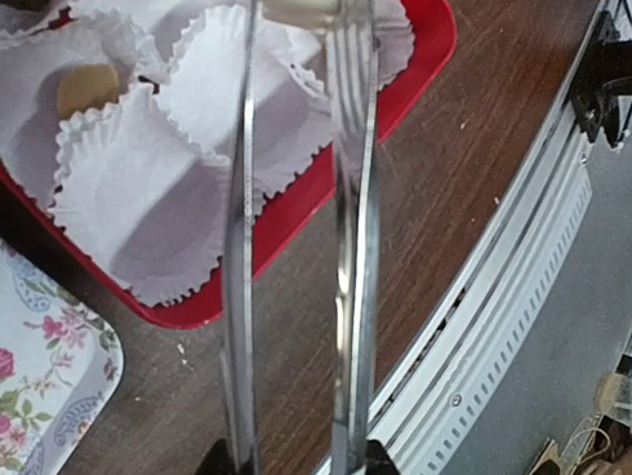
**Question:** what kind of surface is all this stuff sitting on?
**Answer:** it's on a dark brown surface that looks like wood.

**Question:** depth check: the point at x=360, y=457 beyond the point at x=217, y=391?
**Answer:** no

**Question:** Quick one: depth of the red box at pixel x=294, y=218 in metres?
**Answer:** It's 0.151 m away.

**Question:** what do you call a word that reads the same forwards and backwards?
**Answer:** a palindrome

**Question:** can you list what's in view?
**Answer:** metal tongs, a red tray, white paper liners, small tan pieces, a floral tray, a metal rail

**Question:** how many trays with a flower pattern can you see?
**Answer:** there's one, partly in view at the left edge.

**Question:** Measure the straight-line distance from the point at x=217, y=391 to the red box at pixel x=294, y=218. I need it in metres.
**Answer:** Best guess: 0.104 m.

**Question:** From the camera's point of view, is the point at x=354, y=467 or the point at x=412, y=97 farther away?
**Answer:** Looks like the point at x=412, y=97.

